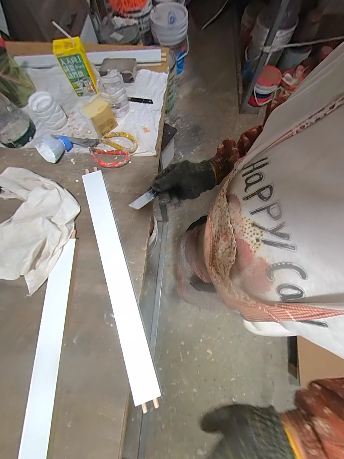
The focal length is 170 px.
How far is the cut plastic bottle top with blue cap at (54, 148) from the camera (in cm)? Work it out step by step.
Endpoints: (43, 158), (66, 136)
Real size ~ 7.7 cm
Apparent size = sqrt((66 - 43)**2 + (158 - 136)**2) = 32 px
Depth = focal length * real size / apparent size = 170 * 7.7 / 32 = 40.9 cm
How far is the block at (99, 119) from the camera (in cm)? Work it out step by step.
Endpoints: (90, 101), (111, 131)
Real size ~ 9.3 cm
Apparent size = sqrt((111 - 90)**2 + (131 - 101)**2) = 37 px
Depth = focal length * real size / apparent size = 170 * 9.3 / 37 = 42.7 cm
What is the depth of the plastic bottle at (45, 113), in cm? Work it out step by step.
Endpoints: (33, 93), (61, 128)
Real size ~ 11.8 cm
Apparent size = sqrt((61 - 33)**2 + (128 - 93)**2) = 45 px
Depth = focal length * real size / apparent size = 170 * 11.8 / 45 = 44.6 cm
